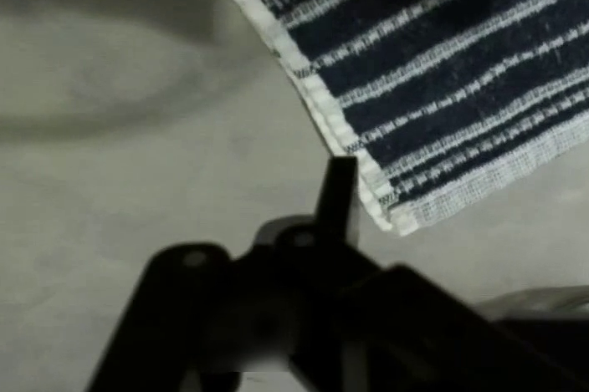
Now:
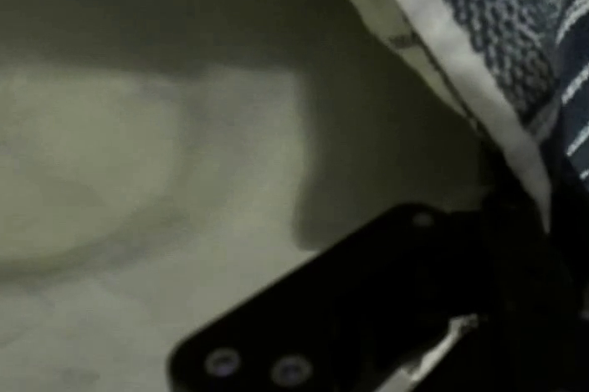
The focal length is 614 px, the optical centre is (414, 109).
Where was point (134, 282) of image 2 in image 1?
[122, 242]
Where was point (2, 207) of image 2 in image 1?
out of view
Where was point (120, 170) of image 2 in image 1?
[76, 159]
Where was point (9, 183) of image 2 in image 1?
out of view
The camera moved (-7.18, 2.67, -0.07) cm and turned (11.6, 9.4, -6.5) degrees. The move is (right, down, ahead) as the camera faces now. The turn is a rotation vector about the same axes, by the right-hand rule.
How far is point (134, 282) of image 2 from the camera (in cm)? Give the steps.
In image 1: (122, 242)
Lens distortion: small
With the camera's turn undone = (122, 242) rotated by (-11.6, -9.4, 6.5) degrees = (-63, 355)
Parallax in x = -63 − 134 = -197 px
Pixels from centre = -63 − 414 = -477 px
Depth = (focal length × move right − pixels from centre × move ahead) / parallax = (614 × (-7.18) − (-477) × (-0.07)) / (-197) = (-4408.52 − 33.39) / (-197) = -4441.91 / (-197) = 22.5 cm
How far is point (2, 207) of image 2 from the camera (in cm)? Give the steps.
In image 1: out of view, so can't triangulate
Depth ≈ 19.9 cm
